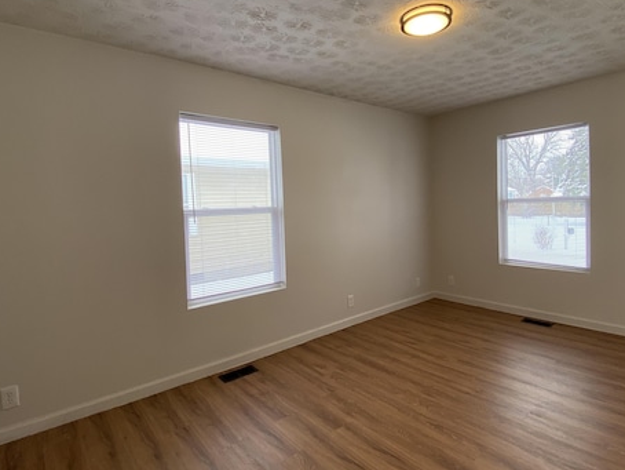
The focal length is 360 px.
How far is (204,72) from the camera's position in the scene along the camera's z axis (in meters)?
2.94

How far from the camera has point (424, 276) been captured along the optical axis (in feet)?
16.4

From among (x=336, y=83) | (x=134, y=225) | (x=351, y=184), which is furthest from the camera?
(x=351, y=184)

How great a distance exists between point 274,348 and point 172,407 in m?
1.05

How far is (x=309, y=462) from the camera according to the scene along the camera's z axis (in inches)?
78.7

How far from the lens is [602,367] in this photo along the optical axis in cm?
280

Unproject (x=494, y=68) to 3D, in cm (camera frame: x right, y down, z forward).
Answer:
(162, -148, 302)

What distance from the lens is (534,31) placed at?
2.34 m

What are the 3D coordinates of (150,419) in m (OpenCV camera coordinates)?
(-1.06, 1.21, 2.51)

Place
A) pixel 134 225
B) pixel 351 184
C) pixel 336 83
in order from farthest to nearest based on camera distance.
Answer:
pixel 351 184 → pixel 336 83 → pixel 134 225

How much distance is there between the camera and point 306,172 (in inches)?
143

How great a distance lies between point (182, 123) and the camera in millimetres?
2920

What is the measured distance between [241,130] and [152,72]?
823 millimetres

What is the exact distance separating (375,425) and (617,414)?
1.51 meters

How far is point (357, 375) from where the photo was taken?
2946 mm

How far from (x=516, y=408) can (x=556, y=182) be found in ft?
8.44

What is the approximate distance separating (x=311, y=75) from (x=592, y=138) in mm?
2852

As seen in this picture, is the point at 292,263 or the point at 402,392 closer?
the point at 402,392

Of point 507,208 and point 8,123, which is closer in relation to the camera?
point 8,123

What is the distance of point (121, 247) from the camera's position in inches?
104

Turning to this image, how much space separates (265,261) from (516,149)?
3.19 m

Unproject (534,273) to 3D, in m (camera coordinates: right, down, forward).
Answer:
(2.54, 0.43, 3.99)

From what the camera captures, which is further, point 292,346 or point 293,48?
point 292,346
